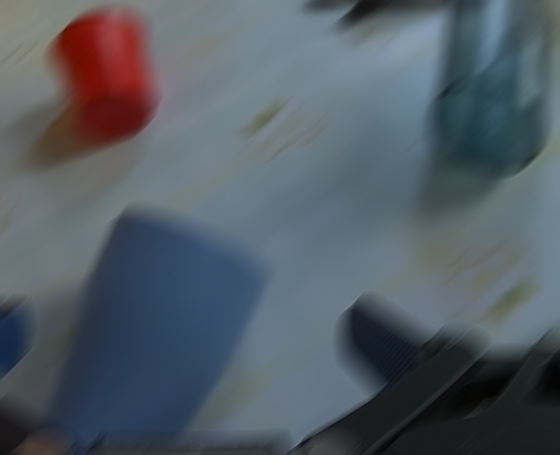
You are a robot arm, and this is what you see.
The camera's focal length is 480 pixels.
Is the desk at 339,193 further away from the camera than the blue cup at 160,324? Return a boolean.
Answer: true
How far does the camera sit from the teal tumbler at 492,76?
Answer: 21.2 cm
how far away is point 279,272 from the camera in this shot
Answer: 24.3 cm
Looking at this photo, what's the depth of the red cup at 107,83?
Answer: 26.3 cm
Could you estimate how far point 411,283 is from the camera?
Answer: 23.2 cm
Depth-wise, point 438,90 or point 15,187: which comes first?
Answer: point 438,90
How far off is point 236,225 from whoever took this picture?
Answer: 26.0 cm
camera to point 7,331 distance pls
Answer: 10.7 cm
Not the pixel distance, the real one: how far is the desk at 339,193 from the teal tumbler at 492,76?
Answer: 10.2 cm
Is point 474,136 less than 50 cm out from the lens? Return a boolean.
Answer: true
